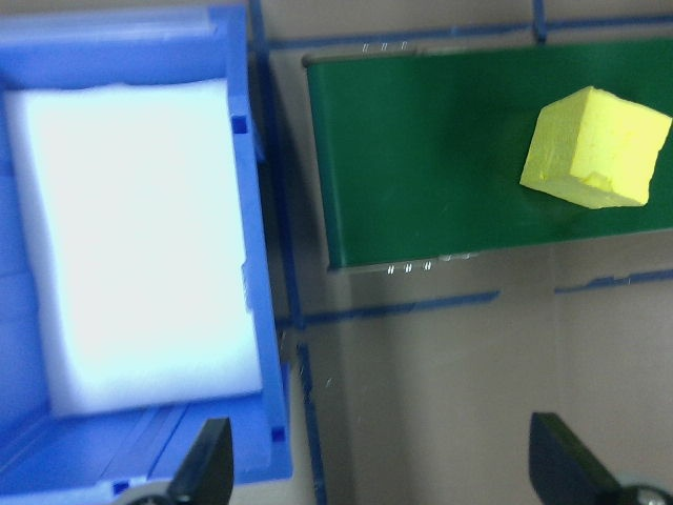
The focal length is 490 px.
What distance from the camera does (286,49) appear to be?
400mm

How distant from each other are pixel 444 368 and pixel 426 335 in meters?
0.04

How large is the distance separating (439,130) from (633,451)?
14.05 inches

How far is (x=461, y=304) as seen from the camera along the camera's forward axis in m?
0.44

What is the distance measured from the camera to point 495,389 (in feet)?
1.49

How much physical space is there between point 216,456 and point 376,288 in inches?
12.53

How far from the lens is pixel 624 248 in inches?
17.35

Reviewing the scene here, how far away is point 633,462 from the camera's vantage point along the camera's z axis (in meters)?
0.46

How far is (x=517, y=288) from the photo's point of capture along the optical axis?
444 millimetres

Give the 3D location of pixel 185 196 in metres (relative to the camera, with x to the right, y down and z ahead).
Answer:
(-0.119, -0.044, 0.374)

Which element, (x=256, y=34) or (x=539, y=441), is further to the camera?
(x=256, y=34)

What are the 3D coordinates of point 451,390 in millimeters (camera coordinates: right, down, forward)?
(103, 128, 451)

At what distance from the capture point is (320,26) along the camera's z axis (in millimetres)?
401

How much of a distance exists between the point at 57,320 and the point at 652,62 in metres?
0.49

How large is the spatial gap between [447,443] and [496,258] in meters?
0.18

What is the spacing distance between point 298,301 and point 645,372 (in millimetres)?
330

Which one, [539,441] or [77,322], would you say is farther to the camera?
[77,322]

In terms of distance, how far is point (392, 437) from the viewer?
0.45 meters

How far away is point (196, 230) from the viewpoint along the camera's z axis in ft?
1.24

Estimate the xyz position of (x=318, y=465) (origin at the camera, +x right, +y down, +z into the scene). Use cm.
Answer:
(-2.0, 19.1, 43.8)

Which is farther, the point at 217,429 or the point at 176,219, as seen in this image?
the point at 176,219
